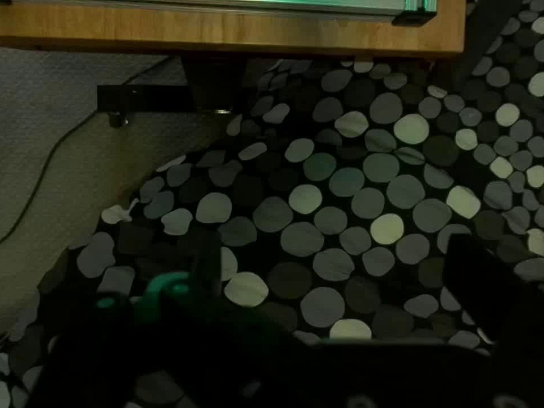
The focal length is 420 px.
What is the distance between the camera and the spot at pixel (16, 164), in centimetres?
roughly 114.2 cm
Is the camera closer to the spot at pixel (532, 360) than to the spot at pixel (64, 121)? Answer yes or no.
yes
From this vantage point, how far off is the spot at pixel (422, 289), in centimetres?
roughly 54.3 cm
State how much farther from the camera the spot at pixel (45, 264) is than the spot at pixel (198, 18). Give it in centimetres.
roughly 70.9 cm
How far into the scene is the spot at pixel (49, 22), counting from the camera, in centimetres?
roughly 44.7 cm
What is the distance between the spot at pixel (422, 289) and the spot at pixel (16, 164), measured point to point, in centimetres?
roughly 111.5 cm
